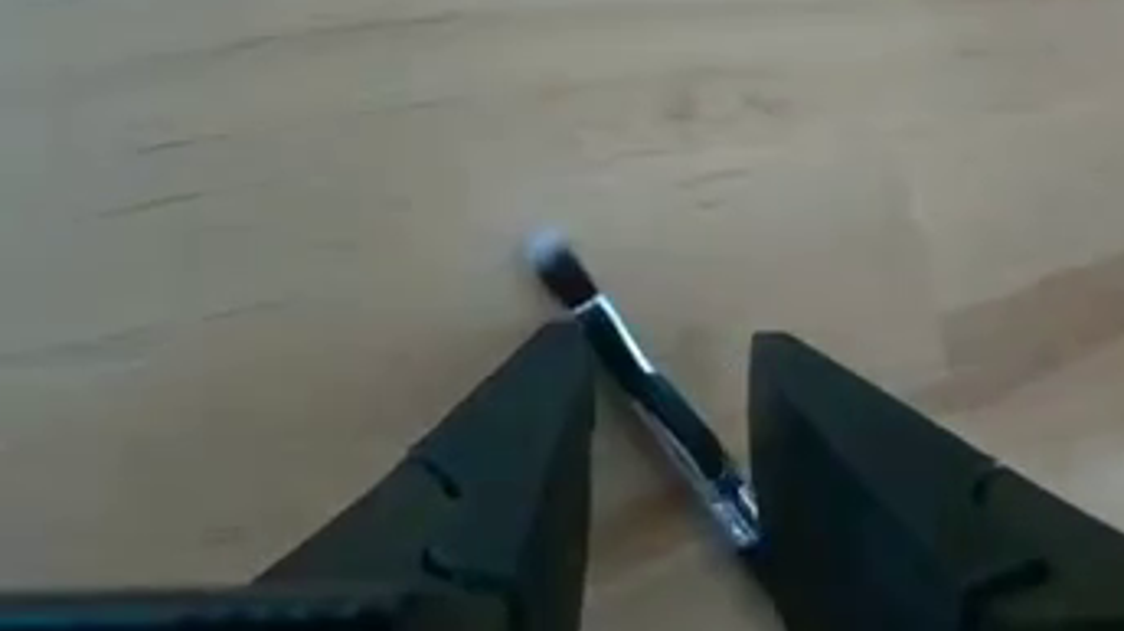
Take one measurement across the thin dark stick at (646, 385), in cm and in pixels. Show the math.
Actual span ≈ 4.0 cm
Edge pixels: (540, 236), (759, 542)
Span in the image = √((759 − 540)² + (542 − 236)²) = 376 px
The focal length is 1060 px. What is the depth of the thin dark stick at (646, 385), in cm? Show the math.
Depth = focal length × actual span / span in the image = 1060 × 4.0 / 376 = 11.3 cm
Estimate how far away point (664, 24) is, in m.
0.115
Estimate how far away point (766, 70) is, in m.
0.118
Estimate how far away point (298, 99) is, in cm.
10.4
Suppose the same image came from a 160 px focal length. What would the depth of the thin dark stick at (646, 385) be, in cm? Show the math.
Depth = focal length × actual span / span in the image = 160 × 4.0 / 376 = 1.7 cm
